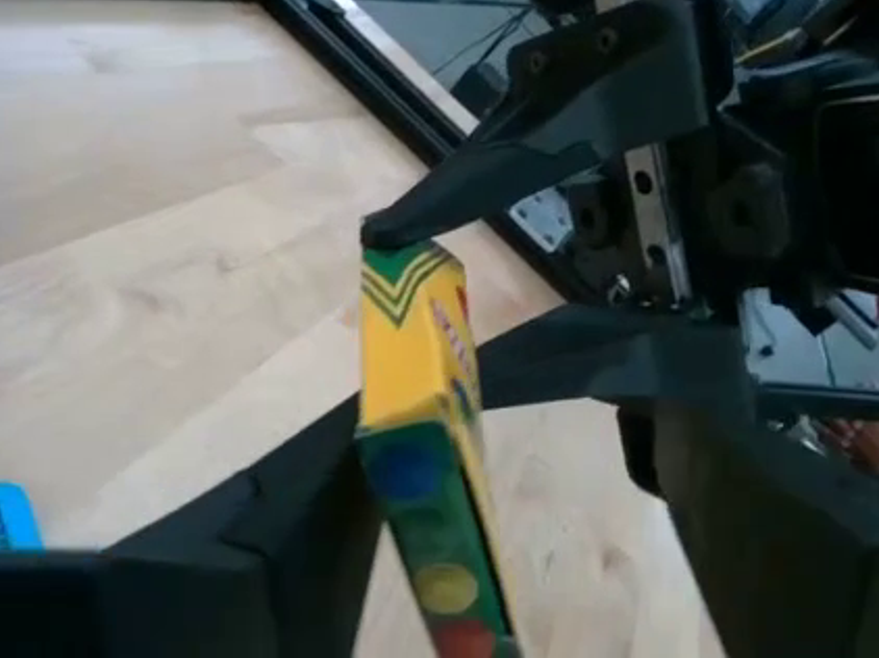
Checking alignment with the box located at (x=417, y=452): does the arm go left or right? left
